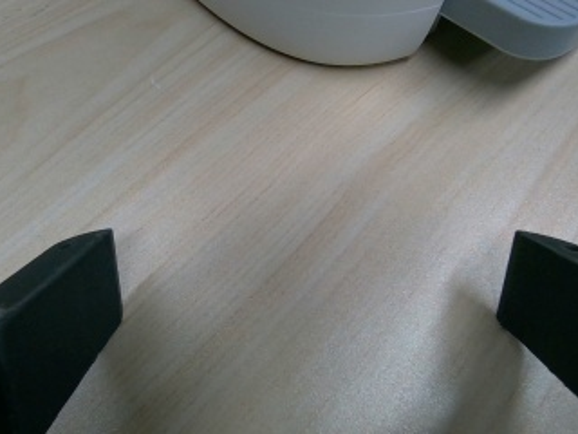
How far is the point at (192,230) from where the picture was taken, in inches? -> 4.2
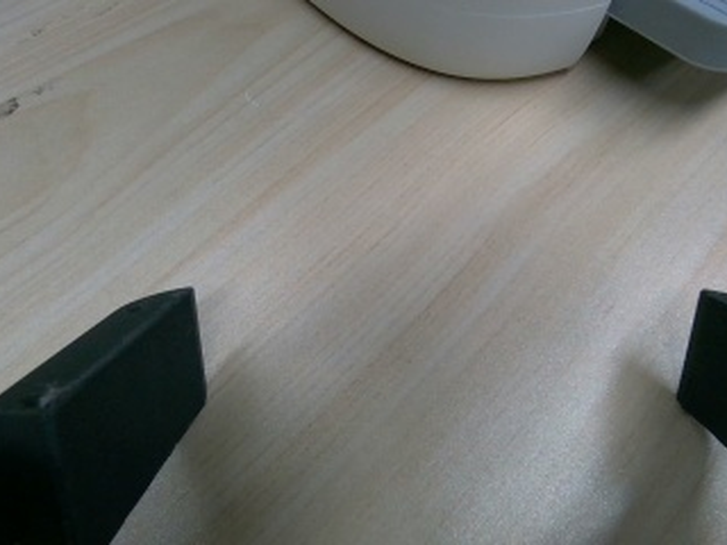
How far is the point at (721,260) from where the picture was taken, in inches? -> 4.2
